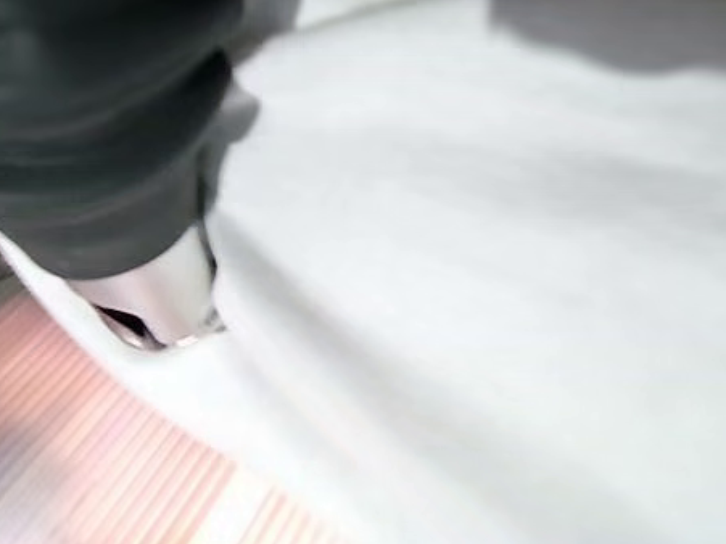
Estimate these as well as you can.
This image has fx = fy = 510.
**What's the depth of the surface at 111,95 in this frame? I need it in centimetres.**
6.4

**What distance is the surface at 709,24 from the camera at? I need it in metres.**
0.078

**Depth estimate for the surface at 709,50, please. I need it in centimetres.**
7.8

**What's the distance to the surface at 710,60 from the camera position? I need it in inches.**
3.1

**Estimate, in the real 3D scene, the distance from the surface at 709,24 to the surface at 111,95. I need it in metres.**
0.084

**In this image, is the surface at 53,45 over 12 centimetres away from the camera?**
no

